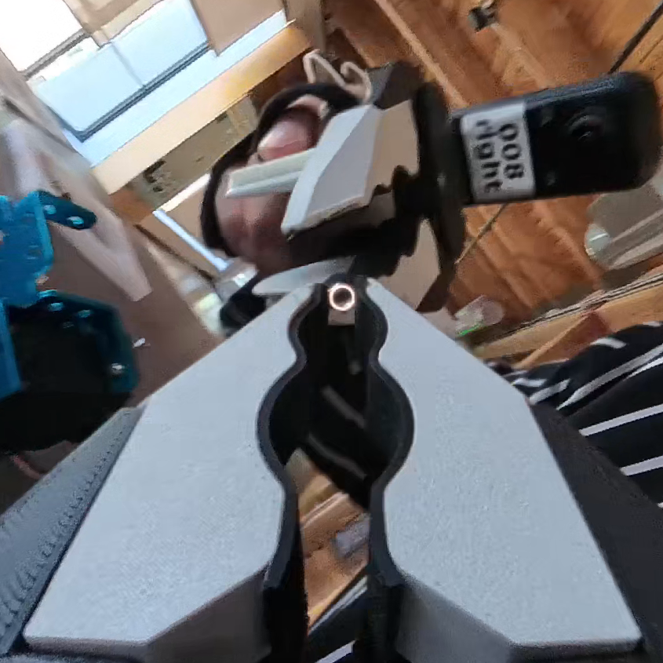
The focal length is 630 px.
Question: Quick one: depth of the surface at (23, 555)? Use centimetres. Tell me briefly.
Answer: The surface at (23, 555) sits 7.4 centimetres from the camera.

Question: How far does the camera sit from the surface at (426, 371)? Use centimetres. Tell me briefly.
Answer: The range from the camera to the surface at (426, 371) is 10.2 centimetres.

Question: In this picture, how far from the camera is the surface at (122, 525)? Use centimetres. Tell me briefly.
Answer: From where the picture was taken, the surface at (122, 525) is about 7.7 centimetres away.

Question: I'm wondering how far the surface at (141, 497) is from the surface at (426, 371). Use centimetres. Tell me briefly.
Answer: The distance of the surface at (426, 371) from the surface at (141, 497) is about 4.7 centimetres.

Question: Estimate how far from the lens the surface at (24, 643) is. Use centimetres. Tell me briefly.
Answer: Measured from the camera, the surface at (24, 643) is 6.5 centimetres away.

